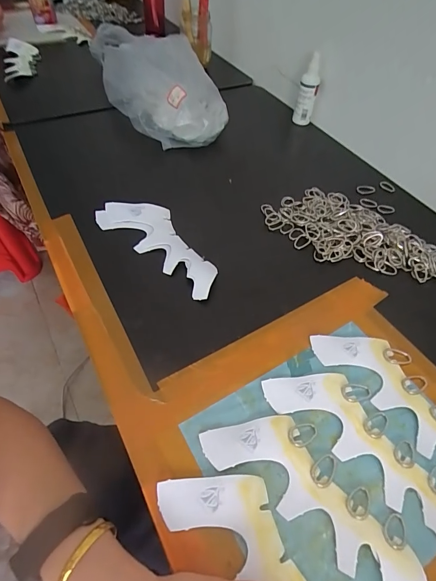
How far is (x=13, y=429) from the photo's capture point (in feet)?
1.080

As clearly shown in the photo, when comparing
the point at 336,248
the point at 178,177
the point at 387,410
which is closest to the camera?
the point at 387,410

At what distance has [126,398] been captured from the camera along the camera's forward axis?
1.170 feet

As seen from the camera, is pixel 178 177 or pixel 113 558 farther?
pixel 178 177

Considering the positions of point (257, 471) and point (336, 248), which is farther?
point (336, 248)

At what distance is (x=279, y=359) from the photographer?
1.296ft

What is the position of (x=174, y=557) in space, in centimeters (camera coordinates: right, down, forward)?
(-3.5, 21.6, 27.8)

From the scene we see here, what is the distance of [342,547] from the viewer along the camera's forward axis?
0.288m

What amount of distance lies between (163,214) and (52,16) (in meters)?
0.818

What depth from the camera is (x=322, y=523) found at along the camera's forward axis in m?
0.300

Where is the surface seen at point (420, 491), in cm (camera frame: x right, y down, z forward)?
(18.9, 18.7, 31.8)

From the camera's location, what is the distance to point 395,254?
19.58 inches

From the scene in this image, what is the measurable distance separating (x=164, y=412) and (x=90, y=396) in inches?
32.23

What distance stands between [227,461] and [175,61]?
68.4cm

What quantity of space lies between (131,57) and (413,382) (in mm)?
738

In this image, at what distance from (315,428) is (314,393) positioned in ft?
0.120

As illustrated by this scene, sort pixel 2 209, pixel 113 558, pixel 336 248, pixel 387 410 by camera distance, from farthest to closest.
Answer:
pixel 2 209 → pixel 336 248 → pixel 387 410 → pixel 113 558

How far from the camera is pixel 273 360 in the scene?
15.44 inches

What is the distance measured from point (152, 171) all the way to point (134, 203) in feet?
0.578

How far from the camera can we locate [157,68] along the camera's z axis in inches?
23.18

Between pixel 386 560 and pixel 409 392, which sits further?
pixel 409 392

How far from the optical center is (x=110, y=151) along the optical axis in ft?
2.176

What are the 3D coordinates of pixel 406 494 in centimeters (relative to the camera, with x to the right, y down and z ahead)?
(17.4, 18.9, 31.6)
